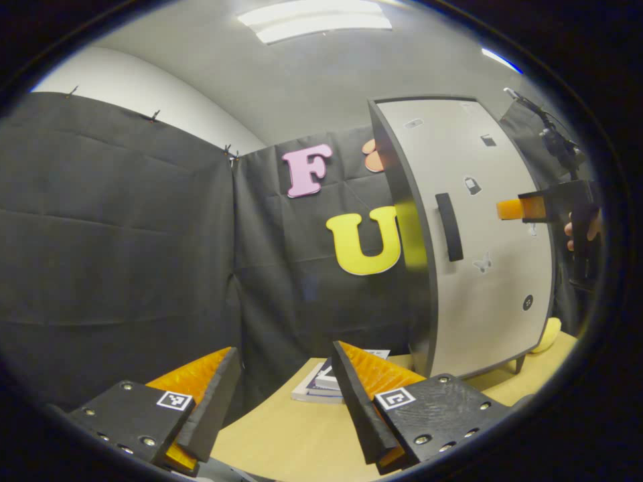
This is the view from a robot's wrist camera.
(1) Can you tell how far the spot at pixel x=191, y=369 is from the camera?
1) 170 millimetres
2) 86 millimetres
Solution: 2
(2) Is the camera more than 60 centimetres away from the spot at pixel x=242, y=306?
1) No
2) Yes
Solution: 2
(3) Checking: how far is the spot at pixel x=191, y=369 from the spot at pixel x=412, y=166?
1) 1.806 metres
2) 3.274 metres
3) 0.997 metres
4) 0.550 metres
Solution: 4
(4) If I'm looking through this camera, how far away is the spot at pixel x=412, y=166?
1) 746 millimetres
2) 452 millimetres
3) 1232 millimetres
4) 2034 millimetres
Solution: 2
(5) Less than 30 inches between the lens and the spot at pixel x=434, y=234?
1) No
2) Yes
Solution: 2
